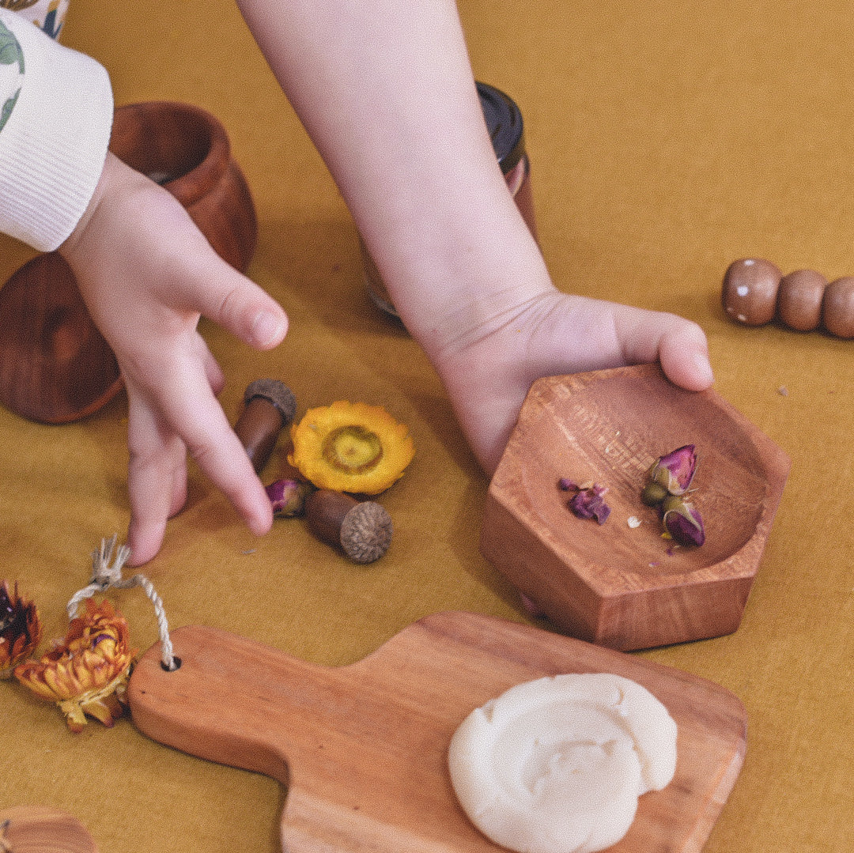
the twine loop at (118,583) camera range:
16.4 inches
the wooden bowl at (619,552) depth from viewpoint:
16.7 inches
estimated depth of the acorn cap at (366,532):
17.3 inches
